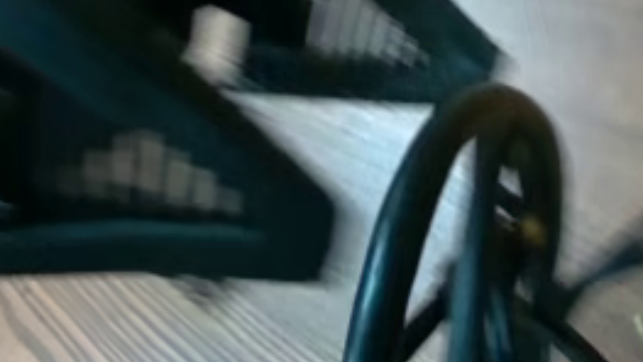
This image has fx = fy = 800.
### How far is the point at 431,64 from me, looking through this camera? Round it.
7 inches

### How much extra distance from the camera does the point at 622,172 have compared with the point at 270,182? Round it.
10 inches

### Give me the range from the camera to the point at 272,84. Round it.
8 inches

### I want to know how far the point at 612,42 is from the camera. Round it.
16 inches

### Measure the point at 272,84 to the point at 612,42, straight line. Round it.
10 inches

